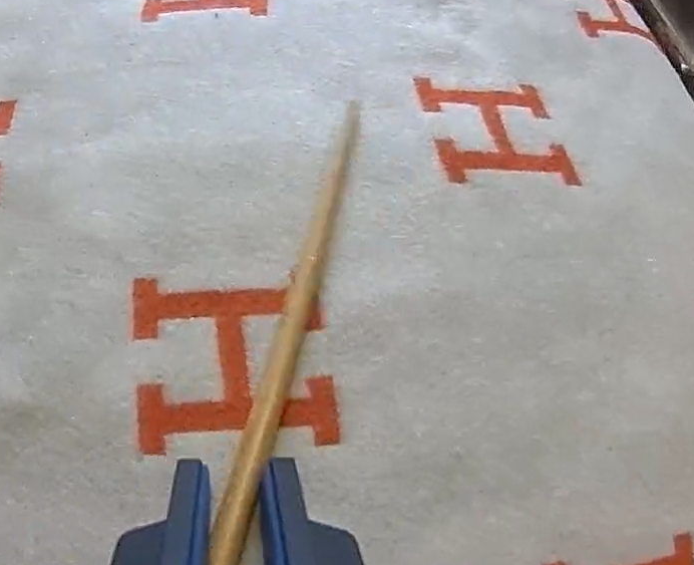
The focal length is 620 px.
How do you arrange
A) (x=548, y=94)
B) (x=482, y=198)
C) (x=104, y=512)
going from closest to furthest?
(x=104, y=512) < (x=482, y=198) < (x=548, y=94)

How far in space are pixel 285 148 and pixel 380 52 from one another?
0.185 feet

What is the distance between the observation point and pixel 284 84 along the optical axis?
0.186 meters

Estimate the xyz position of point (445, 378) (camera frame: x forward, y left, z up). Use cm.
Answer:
(14.5, -2.4, -2.3)

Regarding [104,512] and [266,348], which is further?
[266,348]

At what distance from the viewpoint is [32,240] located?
14.8cm

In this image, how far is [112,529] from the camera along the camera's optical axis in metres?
0.116

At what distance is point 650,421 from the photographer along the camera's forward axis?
0.481 feet

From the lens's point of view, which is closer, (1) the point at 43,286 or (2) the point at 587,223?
(1) the point at 43,286

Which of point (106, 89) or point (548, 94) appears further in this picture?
point (548, 94)

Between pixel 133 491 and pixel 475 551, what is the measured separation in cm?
7.7

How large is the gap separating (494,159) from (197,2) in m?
0.119

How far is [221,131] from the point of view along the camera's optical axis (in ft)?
0.568

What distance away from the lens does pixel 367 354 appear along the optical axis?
0.145 m

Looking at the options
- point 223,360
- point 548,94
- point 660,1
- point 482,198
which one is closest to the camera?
point 223,360

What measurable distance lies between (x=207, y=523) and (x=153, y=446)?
34 millimetres

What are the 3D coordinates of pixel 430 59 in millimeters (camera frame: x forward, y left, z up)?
(202, -31, 76)

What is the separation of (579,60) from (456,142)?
0.079 m

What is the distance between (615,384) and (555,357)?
19mm

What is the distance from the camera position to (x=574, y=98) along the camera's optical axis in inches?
8.01

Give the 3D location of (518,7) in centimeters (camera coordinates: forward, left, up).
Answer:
(22.8, -7.4, 11.2)

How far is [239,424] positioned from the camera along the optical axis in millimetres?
132

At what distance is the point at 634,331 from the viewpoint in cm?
15.9
